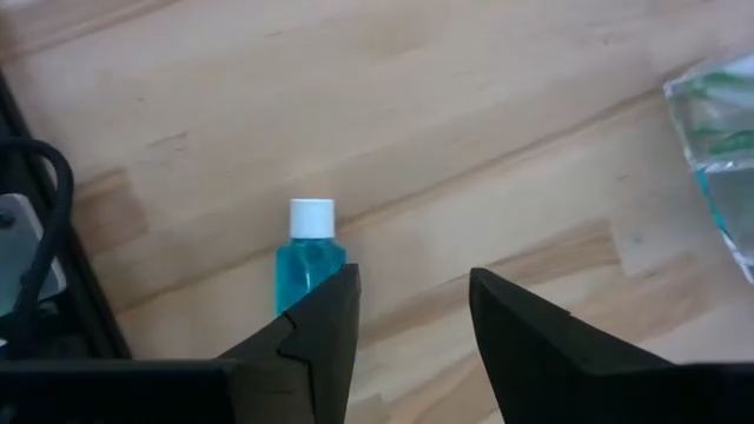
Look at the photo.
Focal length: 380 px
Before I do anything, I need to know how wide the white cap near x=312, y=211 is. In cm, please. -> About 2.3 cm
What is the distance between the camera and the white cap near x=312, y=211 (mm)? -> About 199 mm
